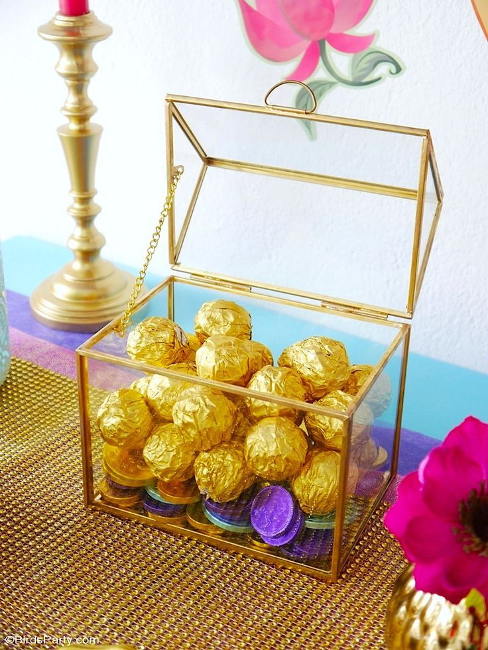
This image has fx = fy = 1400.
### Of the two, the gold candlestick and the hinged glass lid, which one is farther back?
the gold candlestick

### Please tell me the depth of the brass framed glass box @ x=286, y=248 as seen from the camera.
about 795mm

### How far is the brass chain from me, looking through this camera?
about 776mm

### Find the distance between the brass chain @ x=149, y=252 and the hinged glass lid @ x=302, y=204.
about 88mm

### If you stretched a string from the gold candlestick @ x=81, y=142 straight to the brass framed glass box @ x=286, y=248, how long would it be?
about 197mm

